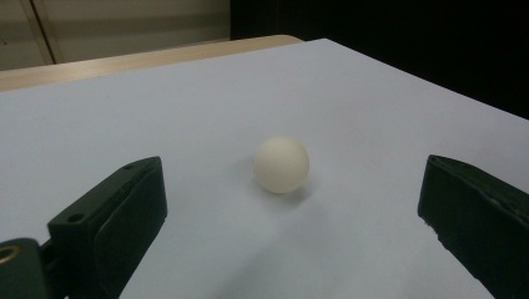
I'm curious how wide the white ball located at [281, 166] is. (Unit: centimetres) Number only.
3.7

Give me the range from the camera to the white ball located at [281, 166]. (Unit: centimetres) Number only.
17.6

